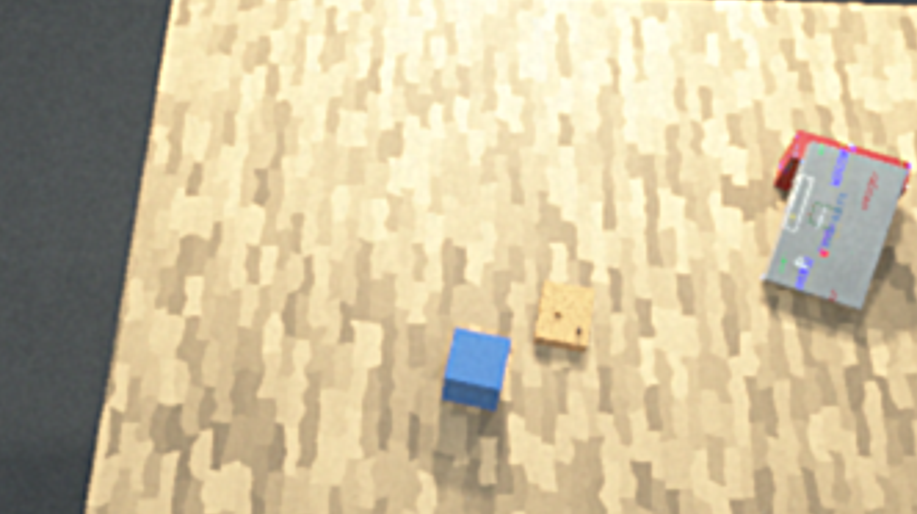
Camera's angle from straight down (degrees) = 30
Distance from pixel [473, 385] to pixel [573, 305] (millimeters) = 155
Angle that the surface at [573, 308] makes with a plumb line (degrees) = 89
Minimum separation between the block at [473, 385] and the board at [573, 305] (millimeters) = 36
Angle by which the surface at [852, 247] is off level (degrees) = 26
